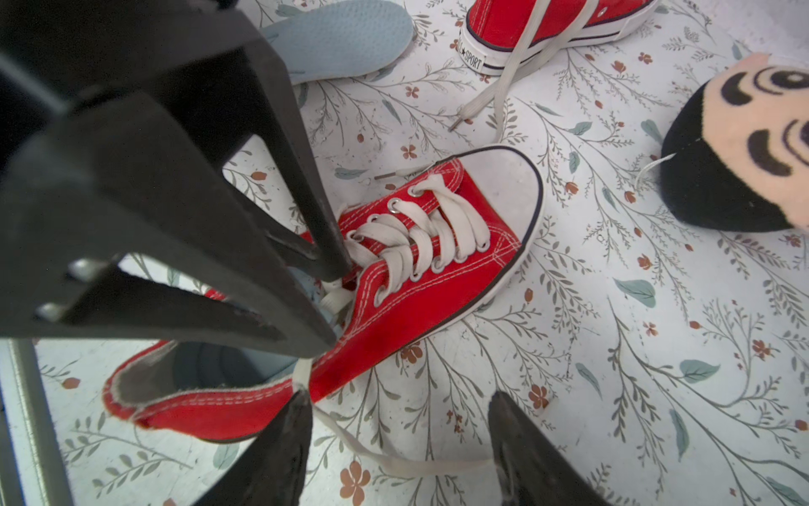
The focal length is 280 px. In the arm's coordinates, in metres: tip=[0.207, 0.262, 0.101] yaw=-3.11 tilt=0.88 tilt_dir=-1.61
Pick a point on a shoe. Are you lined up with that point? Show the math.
Shoe: pixel (436, 243)
Spot straight below the gripper: (390, 395)
Error right in the image ≈ 0.020 m
Error up in the image ≈ 0.072 m
Image right, in the arm's axes = (cos(yaw), sin(yaw)) = (cos(-3.11), sin(-3.11)) = (-1.000, -0.032)
Image up, in the arm's axes = (-sin(yaw), cos(yaw)) = (0.032, -1.000)
Move = error right * image right + error up * image up = 0.020 * (-1.000, -0.032) + 0.072 * (0.032, -1.000) = (-0.018, -0.073) m
New position = tip + move = (0.207, 0.262) + (-0.018, -0.073) = (0.189, 0.189) m
Length of the move = sqrt((-0.018)^2 + (-0.073)^2) = 0.075 m
Lined up (within 0.02 m)? 0.075 >= 0.02, so no
